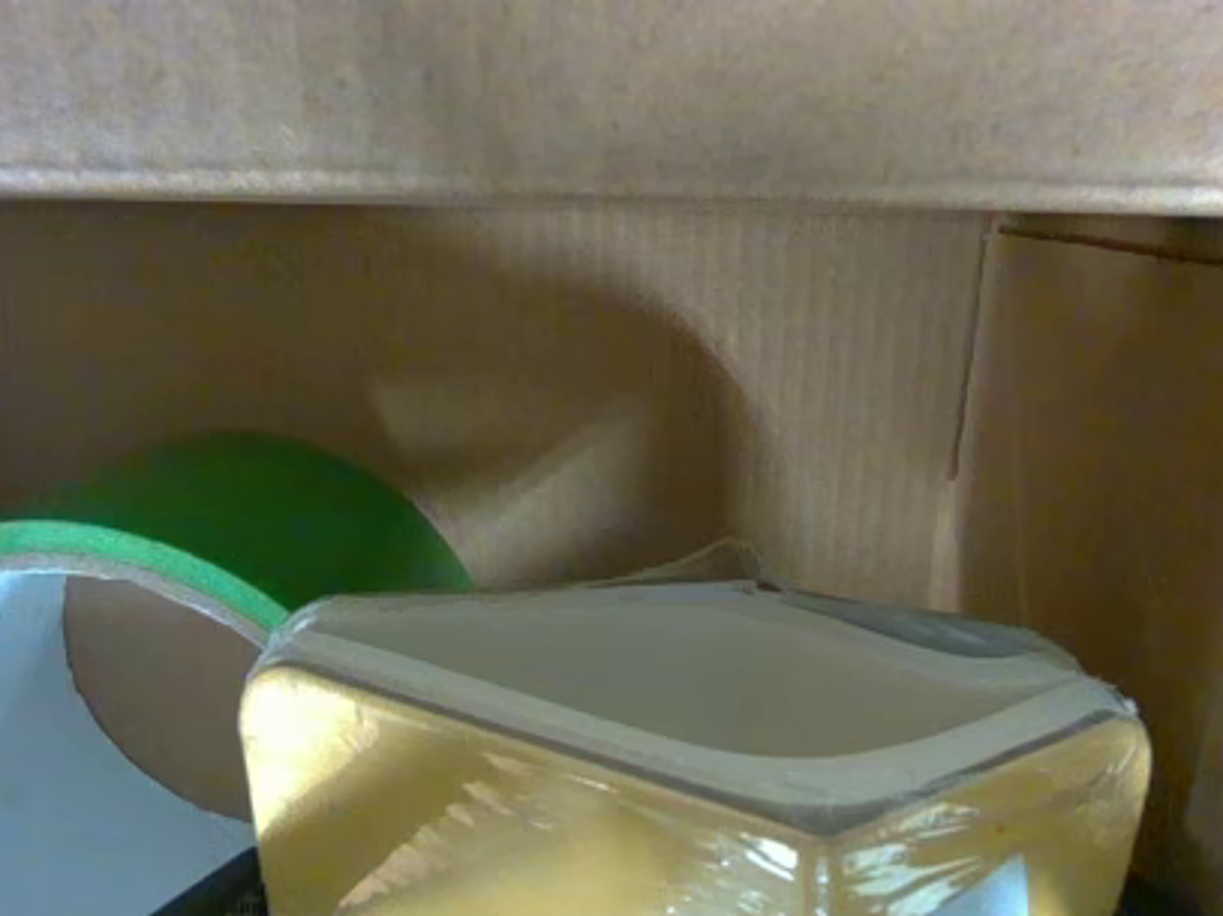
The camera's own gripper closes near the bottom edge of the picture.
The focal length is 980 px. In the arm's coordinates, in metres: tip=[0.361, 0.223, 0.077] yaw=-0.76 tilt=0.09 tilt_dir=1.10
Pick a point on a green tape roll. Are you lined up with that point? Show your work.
Green tape roll: at (13, 842)
Going straight down, the gripper lands at: (697, 574)
Error right in the image: about -0.114 m
Error up in the image: about -0.040 m
Image right, in the arm's axes = (cos(yaw), sin(yaw)) = (cos(-0.76), sin(-0.76)) = (0.725, -0.689)
Image up, in the arm's axes = (-sin(yaw), cos(yaw)) = (0.689, 0.725)
Move = error right * image right + error up * image up = -0.114 * (0.725, -0.689) + (-0.040) * (0.689, 0.725) = (-0.110, 0.050) m
New position = tip + move = (0.361, 0.223) + (-0.110, 0.050) = (0.251, 0.273) m
Length of the move = sqrt((-0.110)^2 + 0.050^2) = 0.121 m
Lined up (within 0.02 m)? 0.121 >= 0.02, so no
